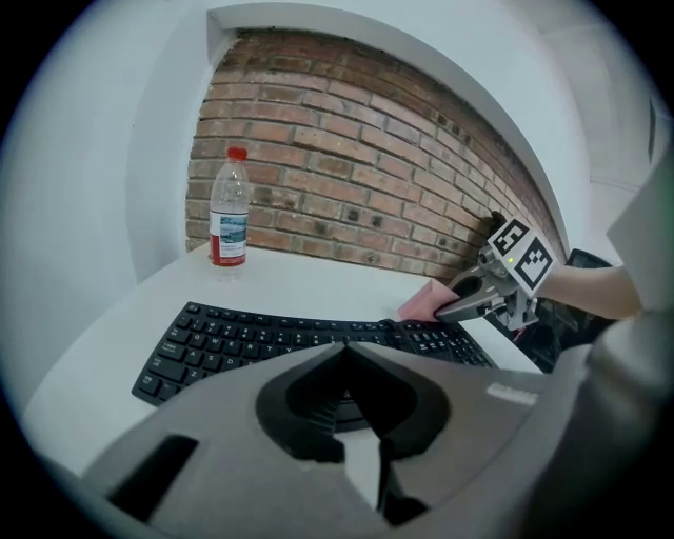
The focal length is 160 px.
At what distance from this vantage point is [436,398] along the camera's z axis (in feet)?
0.14

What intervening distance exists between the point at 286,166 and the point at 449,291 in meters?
0.46

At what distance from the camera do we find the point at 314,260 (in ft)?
1.50

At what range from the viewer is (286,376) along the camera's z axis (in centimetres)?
6.0

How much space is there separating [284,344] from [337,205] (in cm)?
38.5

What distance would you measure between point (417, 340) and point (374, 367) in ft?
0.53

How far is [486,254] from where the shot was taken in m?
0.19

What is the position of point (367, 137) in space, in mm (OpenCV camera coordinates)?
(72, -364, 370)

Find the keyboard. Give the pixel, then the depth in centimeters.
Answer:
[242,342], 13.5 centimeters

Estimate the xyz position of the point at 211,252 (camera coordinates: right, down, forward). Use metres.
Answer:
(-0.221, -0.026, 0.226)

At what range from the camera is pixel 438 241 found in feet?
1.77

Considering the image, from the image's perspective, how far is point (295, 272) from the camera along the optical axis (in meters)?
0.36

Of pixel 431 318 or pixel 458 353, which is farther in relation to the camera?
pixel 431 318

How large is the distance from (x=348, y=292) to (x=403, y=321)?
13.6 cm

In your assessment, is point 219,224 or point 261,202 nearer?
point 219,224

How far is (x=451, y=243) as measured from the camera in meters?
0.56

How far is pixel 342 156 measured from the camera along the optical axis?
1.258 feet
